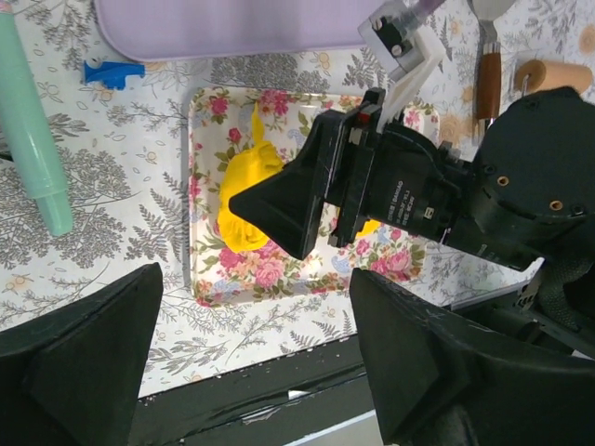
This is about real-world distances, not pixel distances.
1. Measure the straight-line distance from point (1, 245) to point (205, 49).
about 24.7 centimetres
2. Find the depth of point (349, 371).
about 51.6 centimetres
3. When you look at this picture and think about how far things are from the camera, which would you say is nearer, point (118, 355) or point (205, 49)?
point (118, 355)
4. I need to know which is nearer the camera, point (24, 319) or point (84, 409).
point (84, 409)
